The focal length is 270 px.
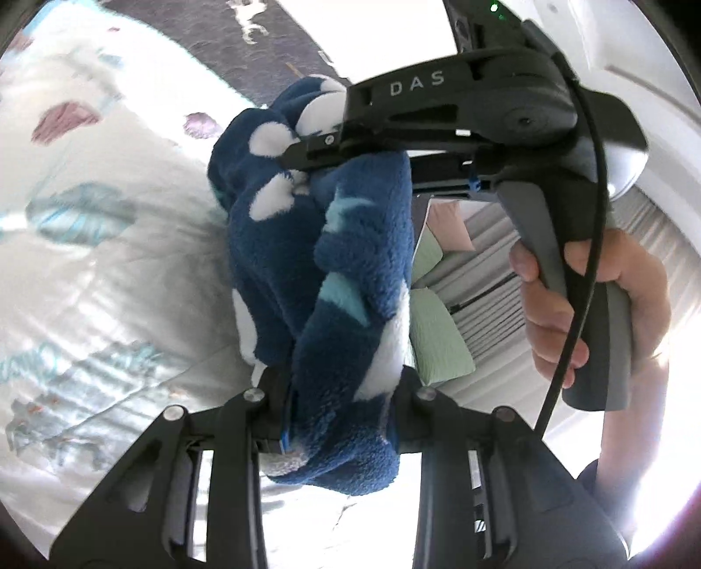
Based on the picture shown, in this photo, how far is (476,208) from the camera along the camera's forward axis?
164.3 centimetres

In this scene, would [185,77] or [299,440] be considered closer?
[299,440]

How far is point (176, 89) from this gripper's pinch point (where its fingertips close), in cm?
68.5

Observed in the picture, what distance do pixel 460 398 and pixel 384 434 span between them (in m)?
1.467

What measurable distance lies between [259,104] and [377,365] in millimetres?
853

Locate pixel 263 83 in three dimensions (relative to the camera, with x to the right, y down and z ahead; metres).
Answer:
(-0.247, -0.630, 0.684)

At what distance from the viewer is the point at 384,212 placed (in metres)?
0.092

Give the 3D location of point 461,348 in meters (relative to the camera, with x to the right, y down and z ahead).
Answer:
(0.588, 0.342, 1.183)

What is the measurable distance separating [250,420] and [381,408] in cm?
4.6

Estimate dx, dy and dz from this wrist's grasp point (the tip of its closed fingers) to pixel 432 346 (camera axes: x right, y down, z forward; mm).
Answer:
(429, 284, 1035)

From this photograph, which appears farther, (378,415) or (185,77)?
(185,77)

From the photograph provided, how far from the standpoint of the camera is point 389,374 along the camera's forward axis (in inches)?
3.55

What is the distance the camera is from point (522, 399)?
1.041 meters

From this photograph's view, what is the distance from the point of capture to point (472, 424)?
0.069 metres

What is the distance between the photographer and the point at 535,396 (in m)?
0.993

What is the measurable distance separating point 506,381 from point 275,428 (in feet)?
4.823

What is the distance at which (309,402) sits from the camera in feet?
0.284

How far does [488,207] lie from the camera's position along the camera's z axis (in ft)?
5.262

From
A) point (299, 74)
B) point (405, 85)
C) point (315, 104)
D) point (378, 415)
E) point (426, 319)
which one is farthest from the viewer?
point (426, 319)

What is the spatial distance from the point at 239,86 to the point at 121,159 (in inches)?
23.67

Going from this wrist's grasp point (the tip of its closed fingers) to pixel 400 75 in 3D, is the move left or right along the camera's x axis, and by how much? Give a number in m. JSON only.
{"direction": "right", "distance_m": 0.019}

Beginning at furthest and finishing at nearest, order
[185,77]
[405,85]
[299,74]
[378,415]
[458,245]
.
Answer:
[458,245] > [299,74] > [185,77] > [378,415] > [405,85]

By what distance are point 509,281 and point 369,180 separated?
155.9 centimetres

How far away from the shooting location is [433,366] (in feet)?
3.596

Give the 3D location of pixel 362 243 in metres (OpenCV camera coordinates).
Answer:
(0.008, -0.012, 0.090)

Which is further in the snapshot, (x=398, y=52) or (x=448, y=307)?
(x=448, y=307)

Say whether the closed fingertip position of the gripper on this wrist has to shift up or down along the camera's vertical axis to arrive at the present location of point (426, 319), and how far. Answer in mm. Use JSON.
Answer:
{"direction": "down", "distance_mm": 173}
